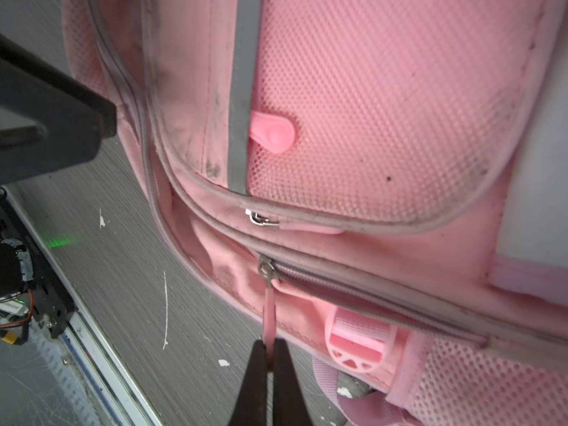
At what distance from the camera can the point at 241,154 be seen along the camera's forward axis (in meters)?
0.100

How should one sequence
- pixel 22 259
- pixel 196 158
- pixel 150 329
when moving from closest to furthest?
pixel 196 158 → pixel 150 329 → pixel 22 259

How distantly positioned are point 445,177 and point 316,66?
0.054 meters

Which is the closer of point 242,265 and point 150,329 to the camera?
point 242,265

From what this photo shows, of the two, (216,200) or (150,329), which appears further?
(150,329)

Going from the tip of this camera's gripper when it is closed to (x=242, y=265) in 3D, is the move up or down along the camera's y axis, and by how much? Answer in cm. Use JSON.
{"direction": "up", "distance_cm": 2.4}

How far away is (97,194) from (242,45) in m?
0.248

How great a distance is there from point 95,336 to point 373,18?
376 mm

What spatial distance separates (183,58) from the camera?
0.353 feet

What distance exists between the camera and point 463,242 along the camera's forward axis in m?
0.085

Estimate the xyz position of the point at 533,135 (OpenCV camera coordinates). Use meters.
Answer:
(0.070, -0.020, 0.071)

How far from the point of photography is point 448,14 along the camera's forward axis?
2.90 inches

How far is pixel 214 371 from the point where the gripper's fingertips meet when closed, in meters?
0.163

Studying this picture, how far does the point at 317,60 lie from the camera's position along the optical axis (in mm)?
83

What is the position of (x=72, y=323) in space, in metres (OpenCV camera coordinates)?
(-0.266, 0.130, 0.286)

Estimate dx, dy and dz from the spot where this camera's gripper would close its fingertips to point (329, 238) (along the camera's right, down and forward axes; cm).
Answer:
(2.4, -4.1, 0.4)

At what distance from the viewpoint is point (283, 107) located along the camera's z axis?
0.298 feet

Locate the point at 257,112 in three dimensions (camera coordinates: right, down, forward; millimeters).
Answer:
(-11, -37, 94)

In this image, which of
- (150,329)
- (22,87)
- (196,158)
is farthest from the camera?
(150,329)

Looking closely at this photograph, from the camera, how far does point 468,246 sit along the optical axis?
0.280 ft

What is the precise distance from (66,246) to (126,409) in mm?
193

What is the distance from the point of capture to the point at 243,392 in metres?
0.065

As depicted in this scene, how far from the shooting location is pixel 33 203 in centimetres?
29.2

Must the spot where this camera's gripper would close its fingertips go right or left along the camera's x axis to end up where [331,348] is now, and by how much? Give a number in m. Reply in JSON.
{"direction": "right", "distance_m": 0.028}

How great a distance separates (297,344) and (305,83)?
11.5cm

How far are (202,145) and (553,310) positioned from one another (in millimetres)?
141

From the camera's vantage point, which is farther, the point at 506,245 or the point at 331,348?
the point at 331,348
